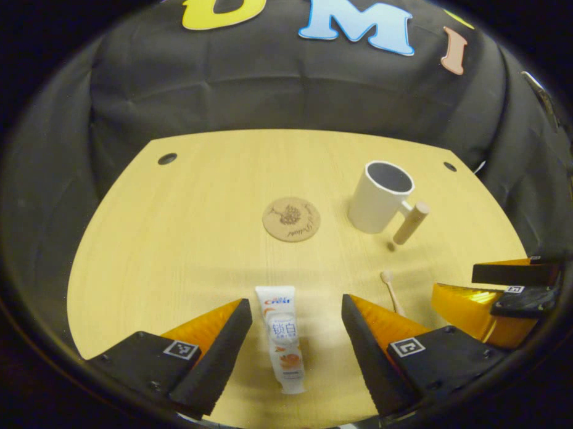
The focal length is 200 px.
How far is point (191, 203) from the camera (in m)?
0.309
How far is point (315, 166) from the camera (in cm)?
40.6
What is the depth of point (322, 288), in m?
0.238
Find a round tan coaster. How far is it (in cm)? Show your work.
Location: (290, 218)
Edges: (262, 219), (320, 219)
Span in the image = 320 − 262 = 58 px
Physical span ≈ 9.1 cm
Distance from the camera = focal length × physical span ÷ span in the image = 200 × 9.1 ÷ 58 = 31.4 cm
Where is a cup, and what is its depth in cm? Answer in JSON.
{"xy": [380, 208], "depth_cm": 25.7}
